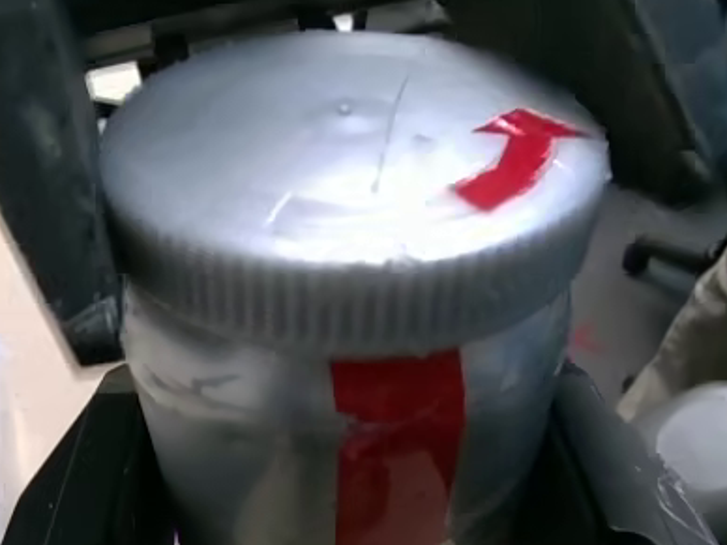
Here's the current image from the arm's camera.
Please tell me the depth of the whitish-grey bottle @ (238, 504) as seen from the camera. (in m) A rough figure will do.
0.09 m.
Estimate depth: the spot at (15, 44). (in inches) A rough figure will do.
3 in.
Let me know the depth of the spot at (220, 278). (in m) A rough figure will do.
0.07 m.
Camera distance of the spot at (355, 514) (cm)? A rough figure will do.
9 cm.
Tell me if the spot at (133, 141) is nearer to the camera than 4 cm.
No.
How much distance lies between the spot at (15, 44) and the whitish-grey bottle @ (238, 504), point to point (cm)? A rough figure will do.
6 cm.
